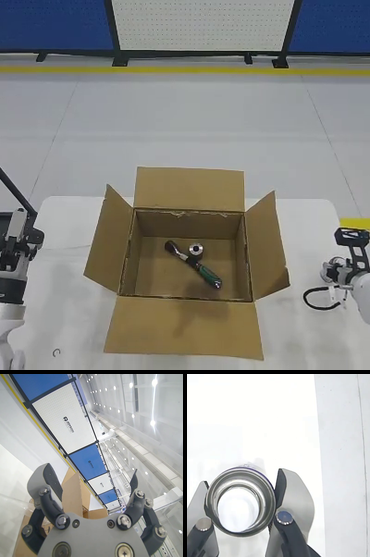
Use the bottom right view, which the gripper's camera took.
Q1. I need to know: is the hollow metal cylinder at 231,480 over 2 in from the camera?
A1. Yes

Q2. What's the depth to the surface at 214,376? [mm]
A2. It's 177 mm away.

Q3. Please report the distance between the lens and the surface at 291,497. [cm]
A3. 10.0 cm.

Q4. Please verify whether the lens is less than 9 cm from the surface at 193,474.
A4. No

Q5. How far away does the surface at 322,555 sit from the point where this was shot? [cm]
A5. It's about 20.8 cm away.

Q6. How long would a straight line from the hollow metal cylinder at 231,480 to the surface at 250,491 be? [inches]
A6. About 0.5 in apart.

